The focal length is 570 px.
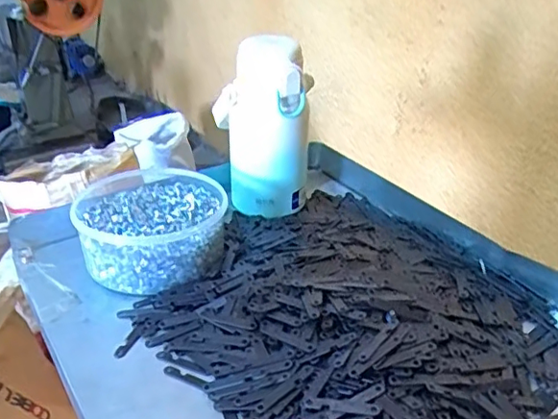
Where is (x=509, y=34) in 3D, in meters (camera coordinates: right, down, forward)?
(0.534, -0.406, 1.314)

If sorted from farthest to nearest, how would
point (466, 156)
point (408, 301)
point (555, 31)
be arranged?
point (466, 156), point (555, 31), point (408, 301)

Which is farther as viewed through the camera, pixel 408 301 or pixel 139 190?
pixel 139 190

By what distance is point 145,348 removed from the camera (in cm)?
48.0

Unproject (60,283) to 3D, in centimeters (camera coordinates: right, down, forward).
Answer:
(-21.7, 7.4, 56.6)

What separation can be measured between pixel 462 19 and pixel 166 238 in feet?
3.863

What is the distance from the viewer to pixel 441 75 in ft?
4.913

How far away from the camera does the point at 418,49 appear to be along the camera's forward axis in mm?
1541

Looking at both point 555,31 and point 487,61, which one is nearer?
point 555,31

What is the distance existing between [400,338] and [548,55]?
3.394ft

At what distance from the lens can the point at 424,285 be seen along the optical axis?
510 millimetres

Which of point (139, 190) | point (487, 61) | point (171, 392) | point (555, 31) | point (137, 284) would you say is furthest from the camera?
point (487, 61)

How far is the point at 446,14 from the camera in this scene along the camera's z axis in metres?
1.435

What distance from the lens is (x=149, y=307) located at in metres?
0.521

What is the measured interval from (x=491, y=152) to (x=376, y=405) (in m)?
1.184

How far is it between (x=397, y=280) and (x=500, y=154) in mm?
1039

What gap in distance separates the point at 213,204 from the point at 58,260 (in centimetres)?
17.4

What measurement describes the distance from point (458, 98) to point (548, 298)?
104.0 centimetres

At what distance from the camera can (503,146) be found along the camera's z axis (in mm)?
1411

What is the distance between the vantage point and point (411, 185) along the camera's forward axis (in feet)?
5.462

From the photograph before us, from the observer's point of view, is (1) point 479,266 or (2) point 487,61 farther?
(2) point 487,61

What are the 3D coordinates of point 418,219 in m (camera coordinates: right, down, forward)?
(0.159, 0.012, 0.648)

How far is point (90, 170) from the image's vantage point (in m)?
1.518
